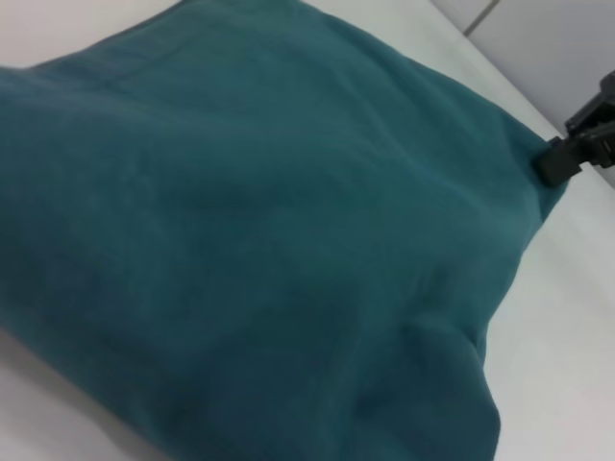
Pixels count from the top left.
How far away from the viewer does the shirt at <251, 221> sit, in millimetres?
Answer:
250 millimetres.
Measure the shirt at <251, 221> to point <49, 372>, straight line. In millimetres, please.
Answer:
103 millimetres.
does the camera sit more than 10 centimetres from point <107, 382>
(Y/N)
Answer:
Y.
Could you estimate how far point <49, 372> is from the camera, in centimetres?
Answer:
17.6 centimetres.
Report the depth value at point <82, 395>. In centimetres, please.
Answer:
17.8 centimetres.
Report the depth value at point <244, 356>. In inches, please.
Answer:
8.2 inches.
